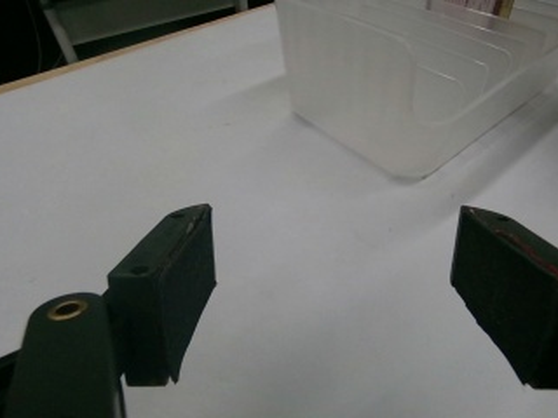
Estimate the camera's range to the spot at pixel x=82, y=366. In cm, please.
The spot at pixel x=82, y=366 sits 5.5 cm from the camera.
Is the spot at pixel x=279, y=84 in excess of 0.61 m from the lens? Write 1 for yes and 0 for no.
0
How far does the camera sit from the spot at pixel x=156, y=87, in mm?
The distance from the camera to the spot at pixel x=156, y=87 is 347 mm.
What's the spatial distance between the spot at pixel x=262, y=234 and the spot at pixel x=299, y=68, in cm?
distance from the spot at pixel x=262, y=234 to the spot at pixel x=299, y=68 is roughly 11.9 cm
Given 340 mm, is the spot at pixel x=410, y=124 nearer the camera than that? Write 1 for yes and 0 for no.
1
